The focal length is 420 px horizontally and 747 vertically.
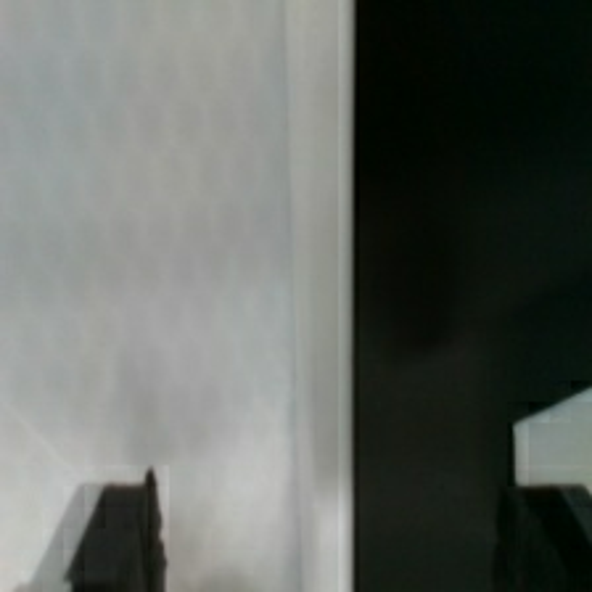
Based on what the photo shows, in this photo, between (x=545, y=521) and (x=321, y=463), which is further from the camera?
(x=321, y=463)

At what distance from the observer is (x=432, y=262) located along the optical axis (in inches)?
3.85

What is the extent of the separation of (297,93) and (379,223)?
0.026m

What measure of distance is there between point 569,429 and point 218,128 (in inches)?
4.00

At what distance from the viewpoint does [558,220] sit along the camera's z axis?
10.0 centimetres

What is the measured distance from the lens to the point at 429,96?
0.295 feet

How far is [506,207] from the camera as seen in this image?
9.8 cm

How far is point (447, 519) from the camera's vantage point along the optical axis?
4.49 inches

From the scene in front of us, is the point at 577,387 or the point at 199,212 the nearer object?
the point at 199,212

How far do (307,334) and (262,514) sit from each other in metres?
0.032

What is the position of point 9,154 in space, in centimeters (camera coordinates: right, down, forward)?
(-5.5, -1.4, 7.9)

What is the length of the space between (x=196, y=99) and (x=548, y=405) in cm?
9.8

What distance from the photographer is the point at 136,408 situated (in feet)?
0.305

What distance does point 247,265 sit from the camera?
90mm

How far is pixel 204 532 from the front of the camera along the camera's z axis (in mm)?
102

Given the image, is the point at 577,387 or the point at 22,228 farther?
the point at 577,387

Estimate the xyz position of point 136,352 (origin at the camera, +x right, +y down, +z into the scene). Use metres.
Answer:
(-0.035, 0.007, 0.090)

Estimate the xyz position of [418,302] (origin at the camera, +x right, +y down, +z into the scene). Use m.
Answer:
(0.028, 0.002, 0.099)

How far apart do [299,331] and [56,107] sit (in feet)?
0.174

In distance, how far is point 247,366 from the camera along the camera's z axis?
3.74 inches

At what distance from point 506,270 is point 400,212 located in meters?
0.029
